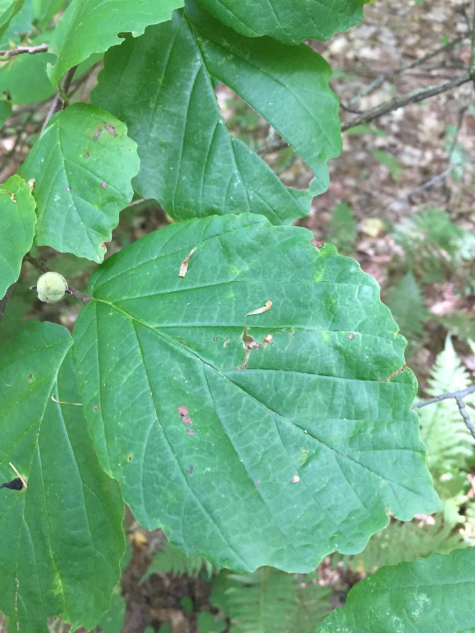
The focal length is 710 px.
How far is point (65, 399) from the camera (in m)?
0.268
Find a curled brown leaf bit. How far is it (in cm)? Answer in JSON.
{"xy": [248, 347], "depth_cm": 23.9}
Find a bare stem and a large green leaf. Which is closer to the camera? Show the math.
Bare stem: at (59, 97), depth: about 28.9 cm
Large green leaf: at (259, 416), depth: about 23.5 cm
Comparison: 23.5 < 28.9
Answer: large green leaf
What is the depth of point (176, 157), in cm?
27.6
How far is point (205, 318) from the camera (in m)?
0.245
